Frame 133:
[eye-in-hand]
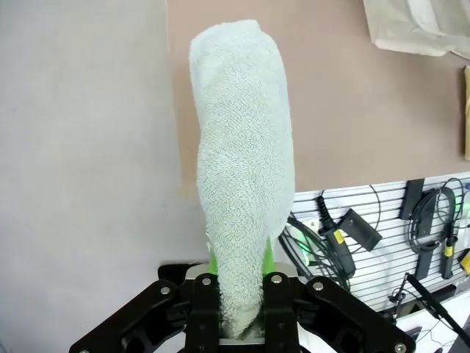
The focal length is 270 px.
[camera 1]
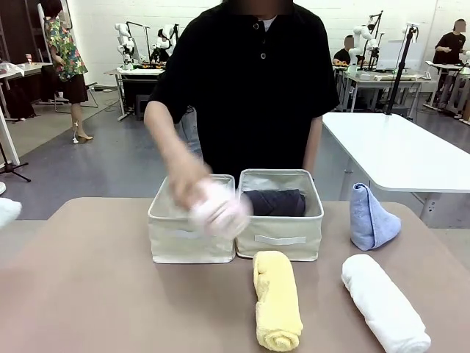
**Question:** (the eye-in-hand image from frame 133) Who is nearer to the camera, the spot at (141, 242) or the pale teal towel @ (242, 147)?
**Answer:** The pale teal towel @ (242, 147)

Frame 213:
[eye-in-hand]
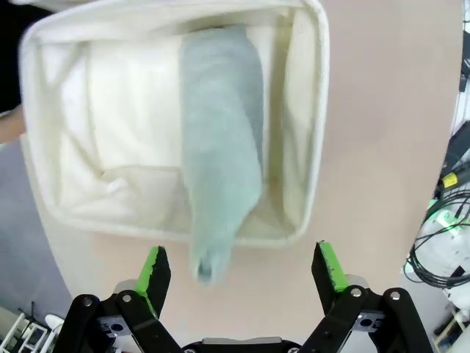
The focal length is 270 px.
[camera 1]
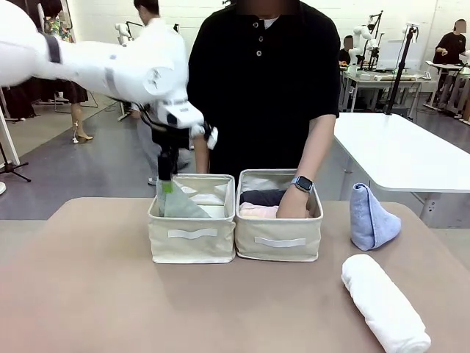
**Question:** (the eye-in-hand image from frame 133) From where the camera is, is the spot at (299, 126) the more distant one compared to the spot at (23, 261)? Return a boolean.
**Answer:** False

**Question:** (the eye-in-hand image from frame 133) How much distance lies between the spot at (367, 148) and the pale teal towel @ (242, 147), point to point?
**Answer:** 40.5 cm

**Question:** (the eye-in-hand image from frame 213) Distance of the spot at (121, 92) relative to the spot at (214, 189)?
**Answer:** 21.1 cm

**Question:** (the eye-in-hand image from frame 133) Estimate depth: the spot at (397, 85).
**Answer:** 43.5 cm

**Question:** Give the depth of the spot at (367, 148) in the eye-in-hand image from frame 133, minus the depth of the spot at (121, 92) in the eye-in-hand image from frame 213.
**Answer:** 15.9 cm

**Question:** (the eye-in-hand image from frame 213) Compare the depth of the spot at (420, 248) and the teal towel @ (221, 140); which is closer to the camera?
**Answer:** The teal towel @ (221, 140)

